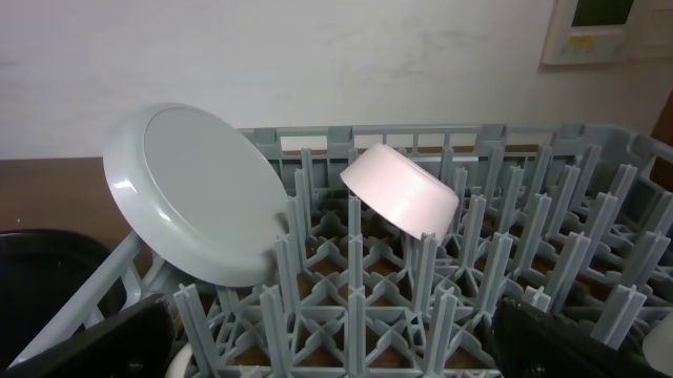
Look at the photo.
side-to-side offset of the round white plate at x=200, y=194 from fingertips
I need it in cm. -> left 10.4 cm
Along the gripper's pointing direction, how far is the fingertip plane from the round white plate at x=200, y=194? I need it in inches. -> approx. 6.5 in
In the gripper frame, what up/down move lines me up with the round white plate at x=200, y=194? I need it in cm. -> down 4.2 cm
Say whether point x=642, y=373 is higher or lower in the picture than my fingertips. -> lower
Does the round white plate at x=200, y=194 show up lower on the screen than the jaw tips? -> no
